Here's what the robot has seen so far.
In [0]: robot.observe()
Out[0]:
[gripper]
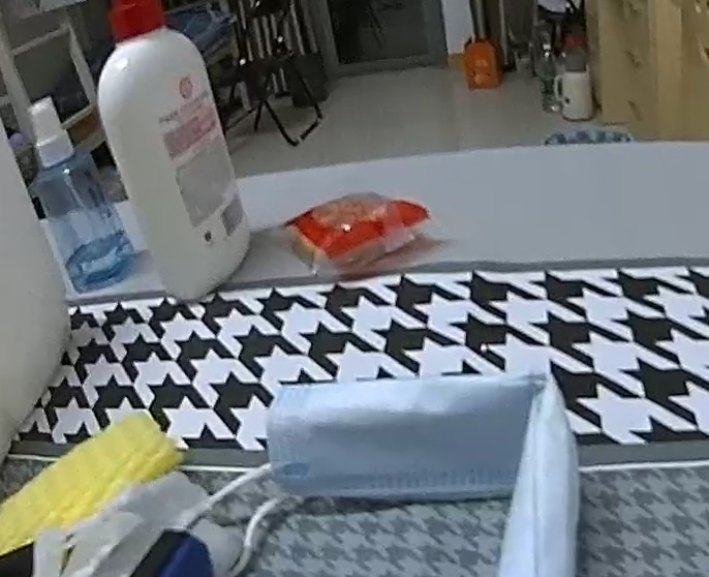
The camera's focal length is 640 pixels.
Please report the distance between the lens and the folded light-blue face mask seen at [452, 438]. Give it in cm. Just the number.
18.5
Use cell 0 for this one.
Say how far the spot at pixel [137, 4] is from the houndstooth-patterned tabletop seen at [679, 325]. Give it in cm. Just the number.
30.5
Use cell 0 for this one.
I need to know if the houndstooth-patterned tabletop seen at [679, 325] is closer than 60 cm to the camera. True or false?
true
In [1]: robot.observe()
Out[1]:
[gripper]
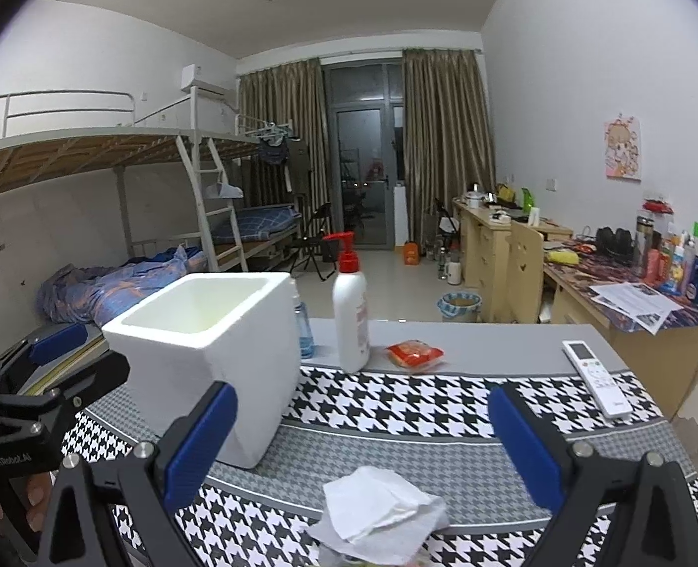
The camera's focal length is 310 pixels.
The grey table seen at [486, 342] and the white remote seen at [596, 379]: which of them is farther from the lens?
grey table
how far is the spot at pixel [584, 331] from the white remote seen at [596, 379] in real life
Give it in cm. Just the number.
19.3
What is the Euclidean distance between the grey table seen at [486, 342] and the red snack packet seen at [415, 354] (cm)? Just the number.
14.8
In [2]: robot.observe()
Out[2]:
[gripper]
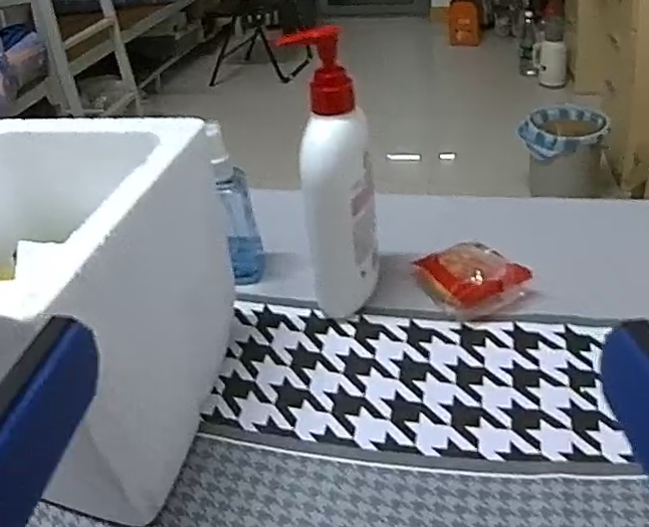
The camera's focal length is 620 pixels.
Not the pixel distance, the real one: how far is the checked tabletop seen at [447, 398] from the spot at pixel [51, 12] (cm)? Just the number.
183.0
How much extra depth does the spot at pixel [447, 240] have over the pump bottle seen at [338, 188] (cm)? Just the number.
12.4
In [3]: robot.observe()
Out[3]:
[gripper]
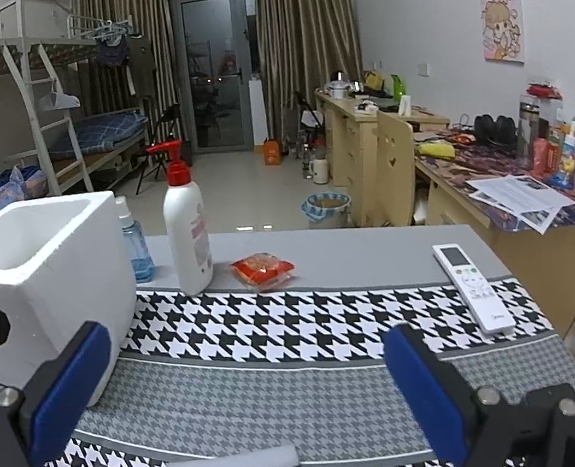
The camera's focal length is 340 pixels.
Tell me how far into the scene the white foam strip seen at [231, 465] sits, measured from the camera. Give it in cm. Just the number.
21.6
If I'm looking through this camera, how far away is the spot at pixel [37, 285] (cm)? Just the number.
20.0
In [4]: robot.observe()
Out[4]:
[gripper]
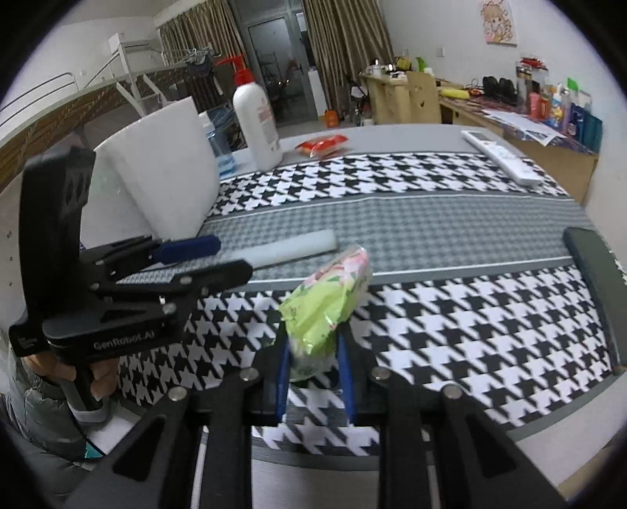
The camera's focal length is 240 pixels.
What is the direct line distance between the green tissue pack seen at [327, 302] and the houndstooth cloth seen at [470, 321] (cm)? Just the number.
10.4
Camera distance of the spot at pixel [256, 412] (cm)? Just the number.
6.4
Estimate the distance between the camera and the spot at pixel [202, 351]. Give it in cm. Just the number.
16.2
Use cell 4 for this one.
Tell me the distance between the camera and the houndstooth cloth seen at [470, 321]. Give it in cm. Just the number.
13.3
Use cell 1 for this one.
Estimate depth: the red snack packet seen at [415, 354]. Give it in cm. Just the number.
42.7
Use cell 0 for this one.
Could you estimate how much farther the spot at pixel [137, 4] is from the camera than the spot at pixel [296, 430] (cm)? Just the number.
9.6
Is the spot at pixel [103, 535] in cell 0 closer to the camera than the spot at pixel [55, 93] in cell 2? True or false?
true
